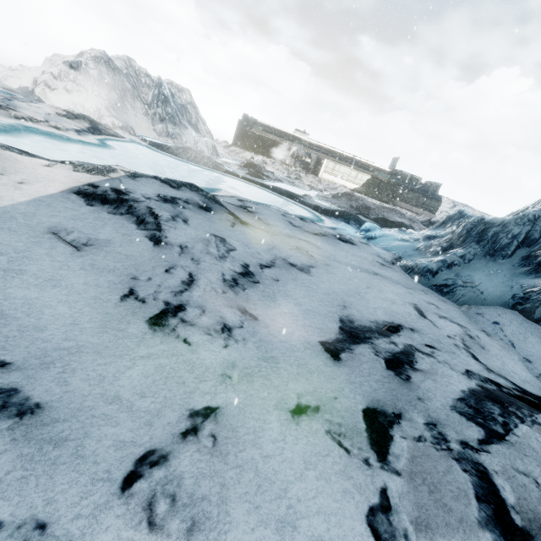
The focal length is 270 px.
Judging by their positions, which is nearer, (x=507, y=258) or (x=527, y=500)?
(x=527, y=500)

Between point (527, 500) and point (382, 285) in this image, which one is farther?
point (382, 285)

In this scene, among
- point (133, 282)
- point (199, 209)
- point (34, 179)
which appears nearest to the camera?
point (133, 282)

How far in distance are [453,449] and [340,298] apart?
382 centimetres

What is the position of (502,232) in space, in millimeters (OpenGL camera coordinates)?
(9188, 1489, -10711)

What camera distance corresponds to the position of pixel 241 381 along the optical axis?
329cm

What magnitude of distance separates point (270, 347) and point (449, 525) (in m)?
2.57

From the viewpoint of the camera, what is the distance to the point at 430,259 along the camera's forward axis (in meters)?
11.6

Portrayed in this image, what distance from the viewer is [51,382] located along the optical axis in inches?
102

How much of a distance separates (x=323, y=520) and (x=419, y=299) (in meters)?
7.62

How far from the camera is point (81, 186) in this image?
262 inches

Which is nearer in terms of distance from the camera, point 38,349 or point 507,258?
point 38,349

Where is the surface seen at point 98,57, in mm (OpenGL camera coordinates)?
(-14030, 17409, -22062)

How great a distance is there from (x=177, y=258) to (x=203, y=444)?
3696 millimetres

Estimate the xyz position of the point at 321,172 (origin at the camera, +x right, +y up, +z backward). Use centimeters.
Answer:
(770, 1484, -4075)

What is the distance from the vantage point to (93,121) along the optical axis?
57.6ft

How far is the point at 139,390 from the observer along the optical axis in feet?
9.13

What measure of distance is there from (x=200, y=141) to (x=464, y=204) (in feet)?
215

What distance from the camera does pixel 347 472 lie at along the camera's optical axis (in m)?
2.62

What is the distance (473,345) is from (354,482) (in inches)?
221

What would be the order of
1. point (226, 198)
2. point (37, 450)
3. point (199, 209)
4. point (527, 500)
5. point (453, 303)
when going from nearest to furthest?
point (37, 450)
point (527, 500)
point (199, 209)
point (453, 303)
point (226, 198)

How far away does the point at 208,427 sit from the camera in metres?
2.64

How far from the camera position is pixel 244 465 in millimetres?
2418
